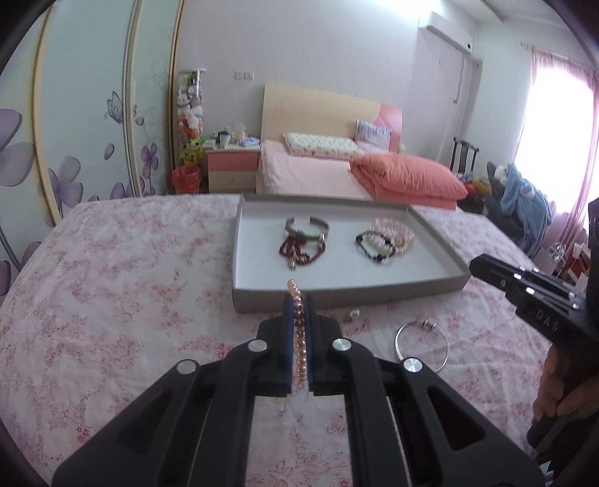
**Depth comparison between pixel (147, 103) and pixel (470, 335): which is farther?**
pixel (147, 103)

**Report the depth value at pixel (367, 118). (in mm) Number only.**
2041

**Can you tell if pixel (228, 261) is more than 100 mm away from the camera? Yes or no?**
yes

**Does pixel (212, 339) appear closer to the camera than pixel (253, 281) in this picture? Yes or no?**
yes

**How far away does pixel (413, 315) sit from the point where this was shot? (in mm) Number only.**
243

